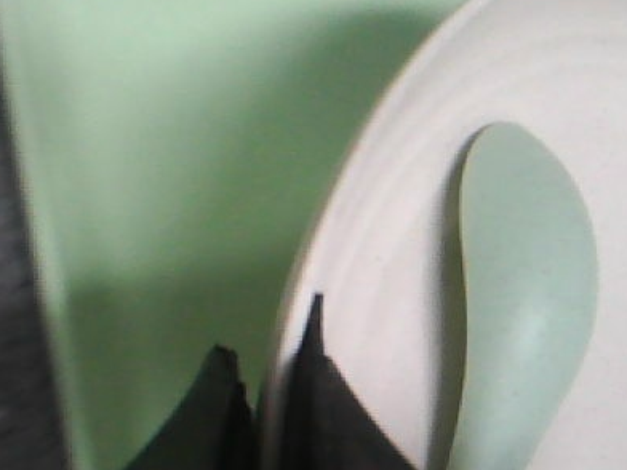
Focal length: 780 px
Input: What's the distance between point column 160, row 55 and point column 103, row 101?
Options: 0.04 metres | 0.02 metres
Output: 0.02 metres
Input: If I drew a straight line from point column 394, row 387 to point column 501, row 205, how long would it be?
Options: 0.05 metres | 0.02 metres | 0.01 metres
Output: 0.05 metres
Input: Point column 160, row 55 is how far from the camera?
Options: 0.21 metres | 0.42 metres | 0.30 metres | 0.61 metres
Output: 0.21 metres
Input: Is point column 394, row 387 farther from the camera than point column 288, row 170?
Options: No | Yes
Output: No
